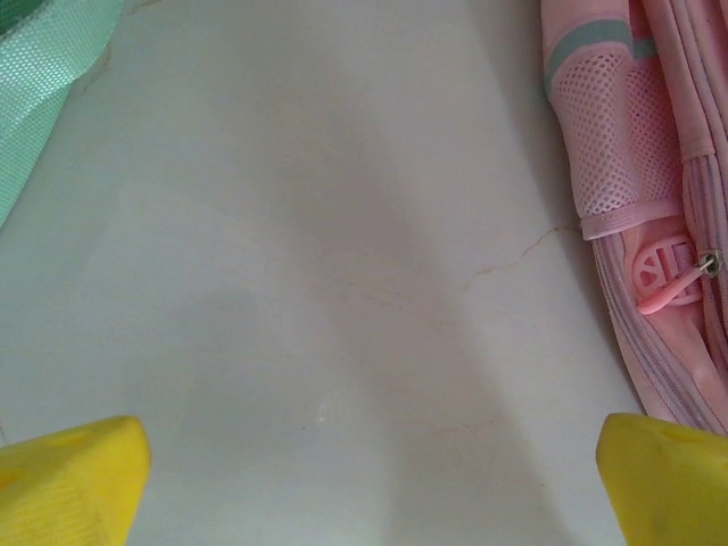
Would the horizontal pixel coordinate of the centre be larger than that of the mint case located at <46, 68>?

Yes.

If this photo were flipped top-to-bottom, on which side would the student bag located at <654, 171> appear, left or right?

Right.

